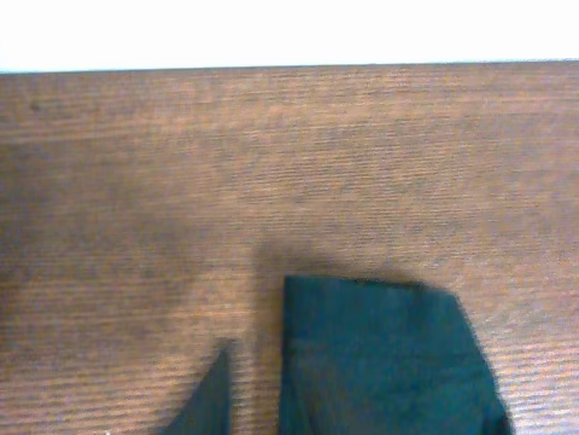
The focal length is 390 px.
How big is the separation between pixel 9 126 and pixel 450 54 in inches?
7.06

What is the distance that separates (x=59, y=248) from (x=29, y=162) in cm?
3.5

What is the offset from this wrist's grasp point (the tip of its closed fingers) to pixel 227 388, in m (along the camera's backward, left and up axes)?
(0.027, 0.005, 0.004)

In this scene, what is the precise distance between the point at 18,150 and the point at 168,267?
71 mm

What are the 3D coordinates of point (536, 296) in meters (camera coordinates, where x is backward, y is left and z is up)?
(-0.149, -0.091, -0.029)

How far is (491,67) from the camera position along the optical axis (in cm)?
17.2

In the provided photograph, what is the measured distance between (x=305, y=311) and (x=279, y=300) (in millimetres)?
10

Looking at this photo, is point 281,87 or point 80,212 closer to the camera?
point 80,212

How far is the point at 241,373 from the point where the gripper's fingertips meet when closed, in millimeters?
41

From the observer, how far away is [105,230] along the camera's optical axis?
136mm

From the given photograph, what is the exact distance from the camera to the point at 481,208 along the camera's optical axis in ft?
0.508

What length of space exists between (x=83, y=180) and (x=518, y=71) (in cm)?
18.3

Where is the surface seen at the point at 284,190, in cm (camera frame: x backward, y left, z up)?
(-14.8, 0.2, 1.0)

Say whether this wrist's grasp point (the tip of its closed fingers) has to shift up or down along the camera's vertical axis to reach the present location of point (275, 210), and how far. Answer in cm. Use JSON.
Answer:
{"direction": "up", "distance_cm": 3.6}

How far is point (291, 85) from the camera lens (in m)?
0.158

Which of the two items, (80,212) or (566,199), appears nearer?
(80,212)

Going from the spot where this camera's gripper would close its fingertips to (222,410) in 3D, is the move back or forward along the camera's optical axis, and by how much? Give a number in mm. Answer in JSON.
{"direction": "back", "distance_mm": 34}

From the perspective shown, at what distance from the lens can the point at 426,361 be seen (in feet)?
0.428

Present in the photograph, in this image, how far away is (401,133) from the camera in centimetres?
15.9

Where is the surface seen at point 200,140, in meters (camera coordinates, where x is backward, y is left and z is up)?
(-0.148, 0.034, 0.029)

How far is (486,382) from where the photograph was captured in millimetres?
137

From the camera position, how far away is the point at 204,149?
148 millimetres

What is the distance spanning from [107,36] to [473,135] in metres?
0.148

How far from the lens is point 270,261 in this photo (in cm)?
14.0
